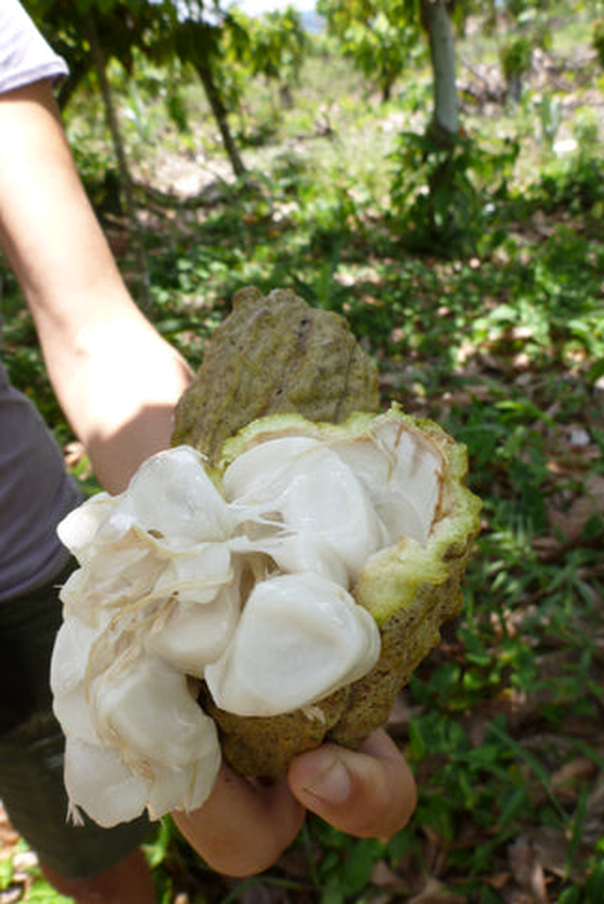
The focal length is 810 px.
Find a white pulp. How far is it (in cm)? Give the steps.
Location: (221, 601)
Endpoints: (66, 759), (397, 424)
Size in pixels = sqrt((397 - 66)^2 + (759 - 424)^2) = 471 px
Real size: about 11.5 cm
Depth = focal length * real size / size in pixels = 810 * 11.5 / 471 = 19.8 cm
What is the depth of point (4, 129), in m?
0.278
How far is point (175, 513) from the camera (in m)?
0.200
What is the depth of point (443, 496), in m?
0.214
